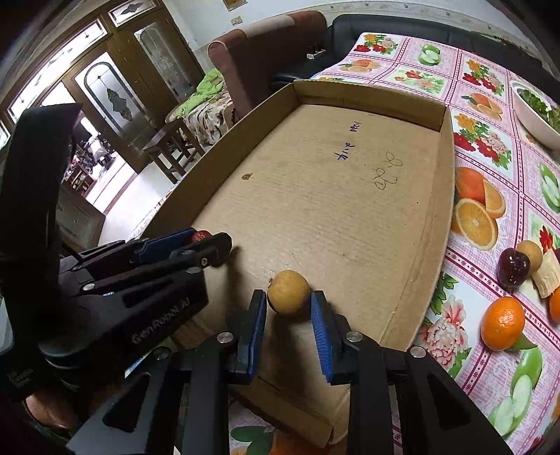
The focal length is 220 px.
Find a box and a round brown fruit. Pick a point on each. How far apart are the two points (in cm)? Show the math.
Box: at (333, 183), depth ≈ 17.3 cm
Round brown fruit: at (288, 293), depth ≈ 11.6 cm
Offset across the image ≈ 8.5 cm
Depth offset = 17.3 - 11.6 = 5.7 cm
Total distance = √(offset across the image² + depth offset²) = √(8.5² + 5.7²) = 10.2 cm
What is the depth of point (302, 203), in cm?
17.2
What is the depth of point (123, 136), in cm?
192.4
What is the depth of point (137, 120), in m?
1.968
